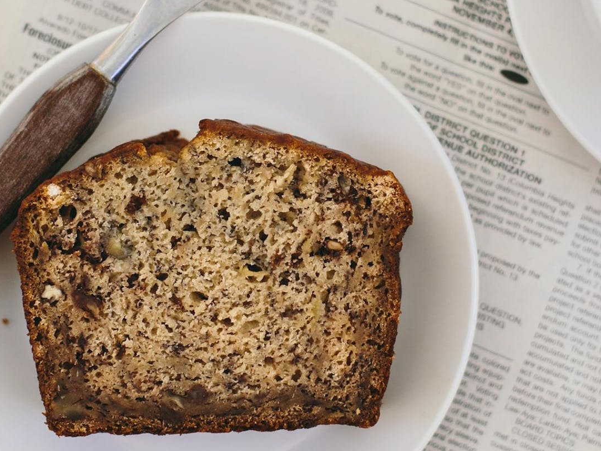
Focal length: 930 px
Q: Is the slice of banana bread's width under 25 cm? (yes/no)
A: yes
